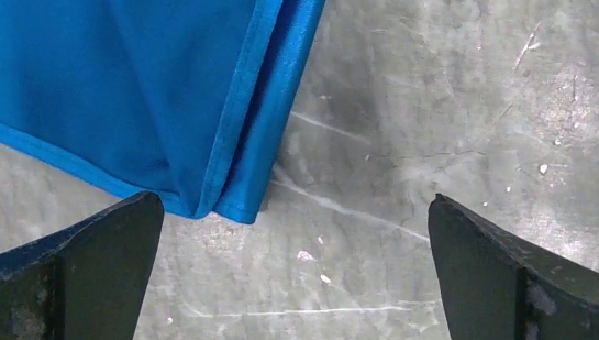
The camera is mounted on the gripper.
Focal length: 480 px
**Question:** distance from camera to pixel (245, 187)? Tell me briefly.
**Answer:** Pixel (245, 187) is at a depth of 18.9 cm.

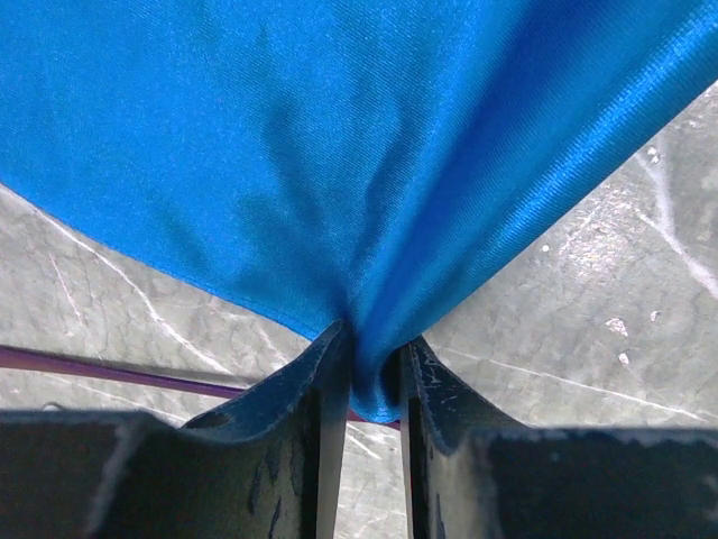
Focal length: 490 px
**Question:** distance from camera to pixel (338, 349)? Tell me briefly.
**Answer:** Pixel (338, 349) is at a depth of 11.7 cm.

